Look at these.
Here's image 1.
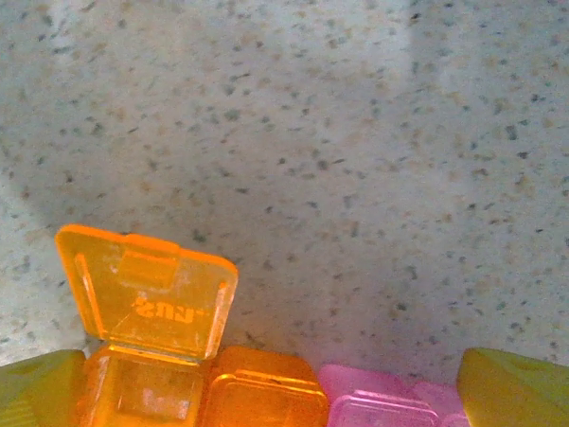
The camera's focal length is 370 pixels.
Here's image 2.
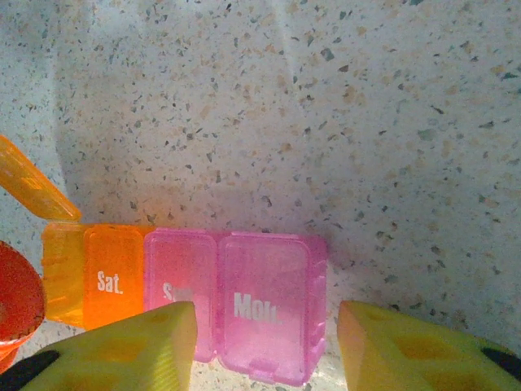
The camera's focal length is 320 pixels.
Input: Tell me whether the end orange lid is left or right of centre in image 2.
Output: left
